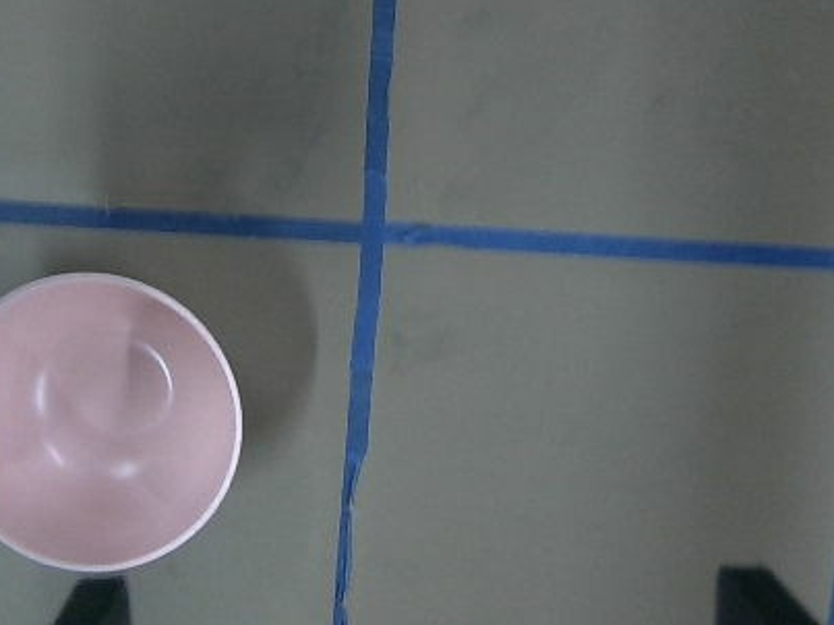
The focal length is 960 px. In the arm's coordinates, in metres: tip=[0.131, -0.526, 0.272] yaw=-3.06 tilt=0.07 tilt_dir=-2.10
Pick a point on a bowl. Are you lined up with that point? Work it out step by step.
Bowl: at (104, 388)
Going straight down, the gripper lands at: (354, 349)
Error right in the image ≈ -0.113 m
Error up in the image ≈ -0.015 m
Image right, in the arm's axes = (cos(yaw), sin(yaw)) = (cos(-3.06), sin(-3.06)) = (-0.997, -0.082)
Image up, in the arm's axes = (-sin(yaw), cos(yaw)) = (0.082, -0.997)
Move = error right · image right + error up · image up = -0.113 · (-0.997, -0.082) + (-0.015) · (0.082, -0.997) = (0.111, 0.024) m
Goal = tip + move = (0.131, -0.526) + (0.111, 0.024) = (0.242, -0.502) m
Length of the move = √(0.111² + 0.024²) = 0.114 m
Lined up (within 0.02 m)? 0.114 ≥ 0.02, so no
